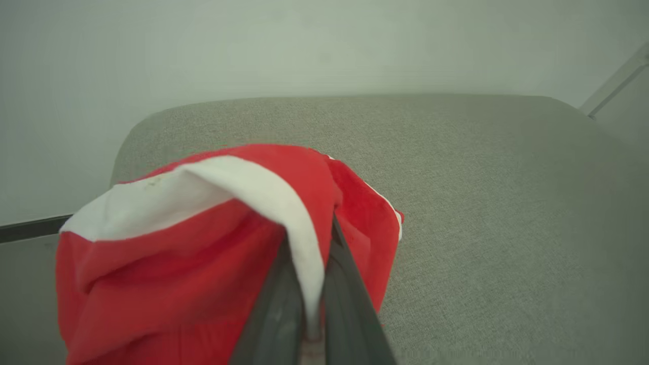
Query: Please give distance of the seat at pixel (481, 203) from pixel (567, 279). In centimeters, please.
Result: 11.0 centimeters
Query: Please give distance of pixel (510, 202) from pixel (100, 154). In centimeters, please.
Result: 63.1 centimeters
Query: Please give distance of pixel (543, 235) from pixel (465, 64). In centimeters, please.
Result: 35.5 centimeters
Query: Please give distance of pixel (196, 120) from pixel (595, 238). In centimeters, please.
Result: 47.7 centimeters
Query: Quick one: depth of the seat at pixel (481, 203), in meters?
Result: 0.273 meters
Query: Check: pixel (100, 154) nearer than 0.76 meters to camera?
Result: yep
